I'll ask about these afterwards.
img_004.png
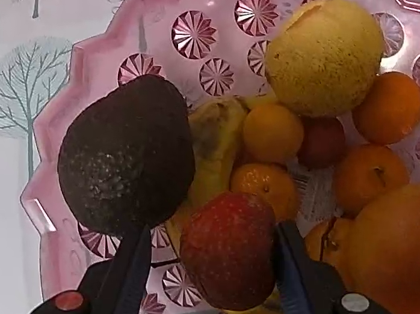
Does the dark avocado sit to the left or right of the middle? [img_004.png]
Left
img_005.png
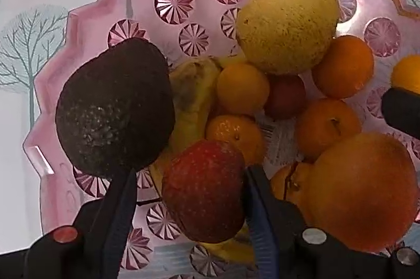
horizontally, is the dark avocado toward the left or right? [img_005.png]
Left
